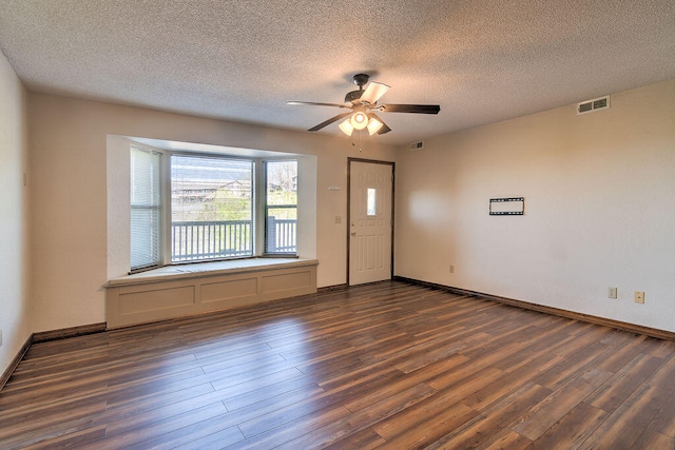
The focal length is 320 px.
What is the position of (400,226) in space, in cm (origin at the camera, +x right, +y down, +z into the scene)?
(115, 2, 592)

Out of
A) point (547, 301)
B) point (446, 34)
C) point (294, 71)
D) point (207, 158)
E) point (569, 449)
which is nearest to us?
point (569, 449)

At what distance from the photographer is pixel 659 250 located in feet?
10.4

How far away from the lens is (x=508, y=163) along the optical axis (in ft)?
14.2

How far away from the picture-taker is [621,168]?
338 centimetres

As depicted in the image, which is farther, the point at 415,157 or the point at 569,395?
the point at 415,157

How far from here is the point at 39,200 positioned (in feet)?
10.5

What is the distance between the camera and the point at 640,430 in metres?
1.85

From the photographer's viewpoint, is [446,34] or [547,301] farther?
[547,301]

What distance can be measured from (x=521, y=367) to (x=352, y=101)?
2.60 m

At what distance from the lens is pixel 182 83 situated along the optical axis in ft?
9.89

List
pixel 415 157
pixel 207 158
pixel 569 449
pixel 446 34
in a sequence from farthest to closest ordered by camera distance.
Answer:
pixel 415 157, pixel 207 158, pixel 446 34, pixel 569 449

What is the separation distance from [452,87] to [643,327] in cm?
308

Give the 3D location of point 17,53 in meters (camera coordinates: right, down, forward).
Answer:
(-2.40, -1.29, 2.42)

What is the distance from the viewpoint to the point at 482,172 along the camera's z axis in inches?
183

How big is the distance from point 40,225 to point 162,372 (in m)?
2.06

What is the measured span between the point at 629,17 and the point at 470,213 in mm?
3015

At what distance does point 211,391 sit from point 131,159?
298cm

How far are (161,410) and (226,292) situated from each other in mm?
2208

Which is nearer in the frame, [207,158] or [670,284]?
[670,284]

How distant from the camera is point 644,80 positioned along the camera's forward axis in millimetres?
3025

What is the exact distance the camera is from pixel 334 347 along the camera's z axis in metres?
2.99

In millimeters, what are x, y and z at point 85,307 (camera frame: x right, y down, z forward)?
(-2657, 869, 3410)
